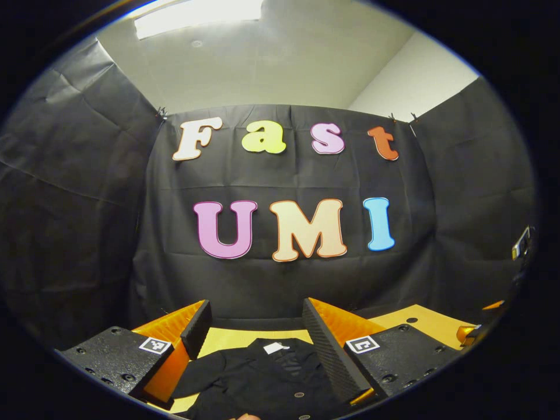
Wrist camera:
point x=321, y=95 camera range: 195.4 centimetres
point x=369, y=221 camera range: 77.8 centimetres
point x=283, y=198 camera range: 80.9 centimetres
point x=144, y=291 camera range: 64.6 centimetres
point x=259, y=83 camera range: 174.1 centimetres
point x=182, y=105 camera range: 193.5 centimetres
